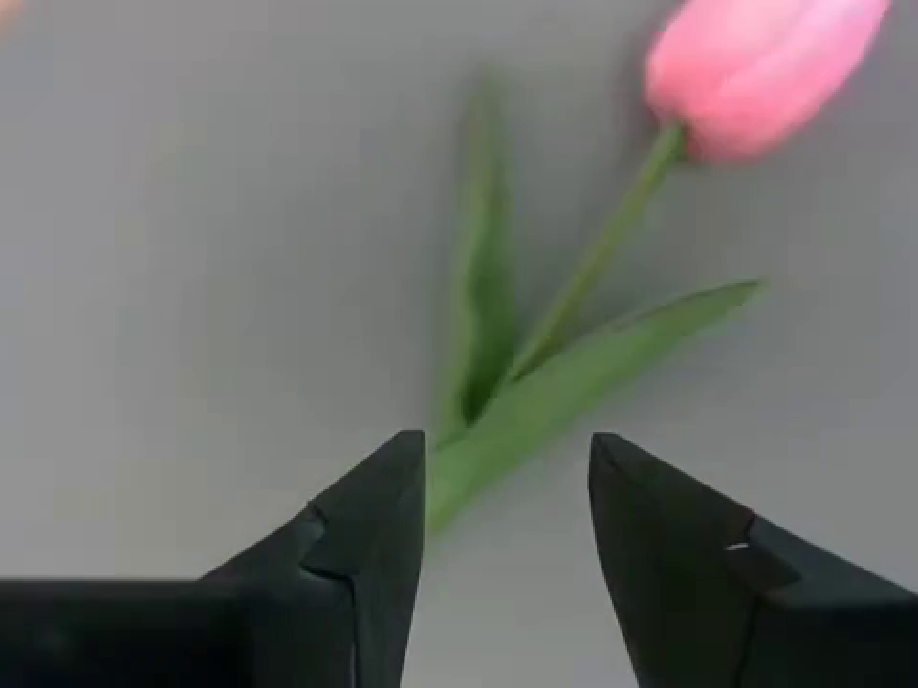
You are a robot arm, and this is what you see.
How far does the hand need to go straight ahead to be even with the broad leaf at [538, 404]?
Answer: Around 3.0 centimetres.
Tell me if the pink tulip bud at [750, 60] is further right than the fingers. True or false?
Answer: True.
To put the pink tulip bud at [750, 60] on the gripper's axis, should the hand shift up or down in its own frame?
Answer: Up.
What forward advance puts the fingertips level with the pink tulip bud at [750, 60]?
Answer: Around 2.2 centimetres.
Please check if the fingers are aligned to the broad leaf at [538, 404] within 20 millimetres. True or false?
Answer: True.
